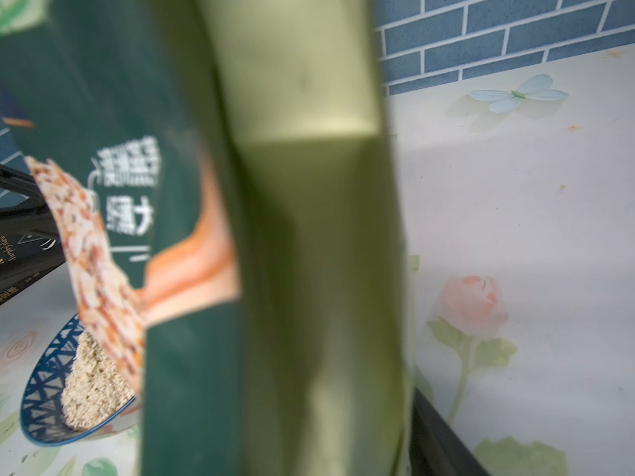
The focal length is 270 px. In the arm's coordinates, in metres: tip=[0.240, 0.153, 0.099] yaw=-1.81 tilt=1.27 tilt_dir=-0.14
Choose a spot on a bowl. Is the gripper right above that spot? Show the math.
Bowl: at (42, 417)
Going straight down, the gripper lands at: (368, 454)
Error right in the image ≈ -0.197 m
Error up in the image ≈ 0.016 m
Image right, in the arm's axes = (cos(yaw), sin(yaw)) = (cos(-1.81), sin(-1.81)) = (-0.237, -0.972)
Image up, in the arm's axes = (-sin(yaw), cos(yaw)) = (0.972, -0.237)
Move = error right × image right + error up × image up = -0.197 × (-0.237, -0.972) + 0.016 × (0.972, -0.237) = (0.062, 0.188) m
Target = tip + move = (0.240, 0.153) + (0.062, 0.188) = (0.302, 0.341) m
Distance to move = √(0.062² + 0.188²) = 0.198 m
Lined up (within 0.02 m)? 0.198 ≥ 0.02, so no
